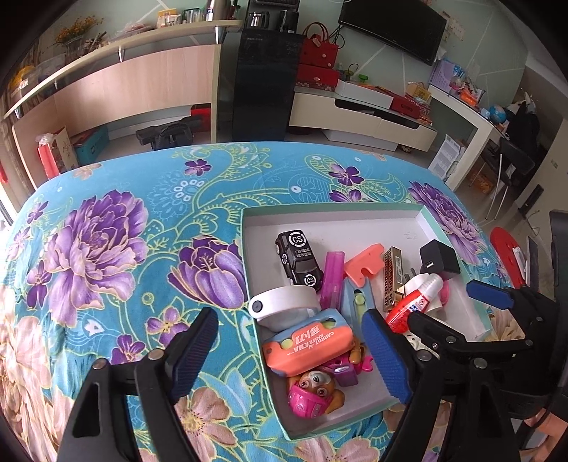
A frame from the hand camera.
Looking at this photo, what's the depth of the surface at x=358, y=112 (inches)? about 45.8 in
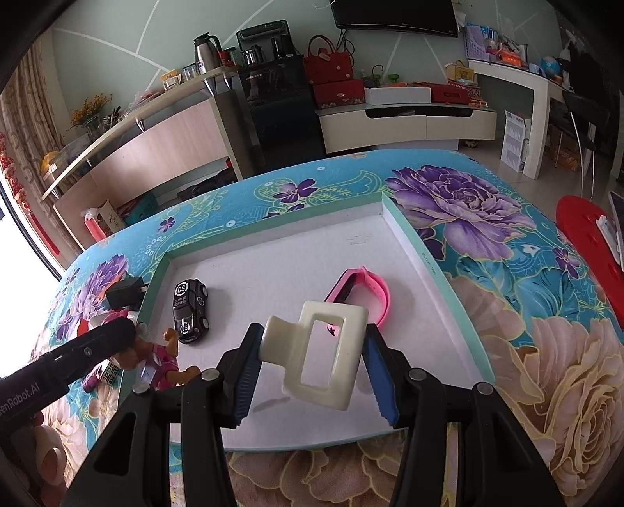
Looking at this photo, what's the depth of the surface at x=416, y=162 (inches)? about 13.8 in
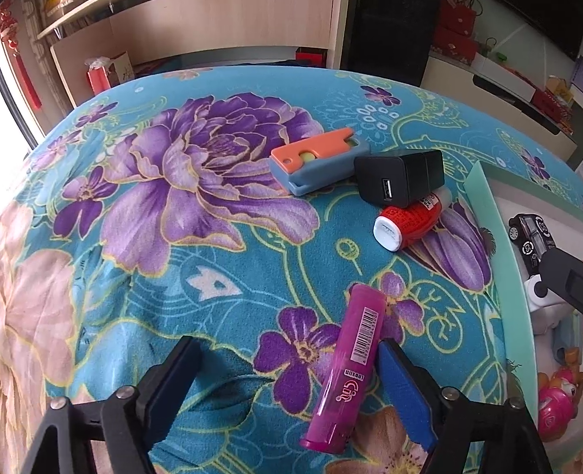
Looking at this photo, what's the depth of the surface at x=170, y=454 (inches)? about 3.0 in
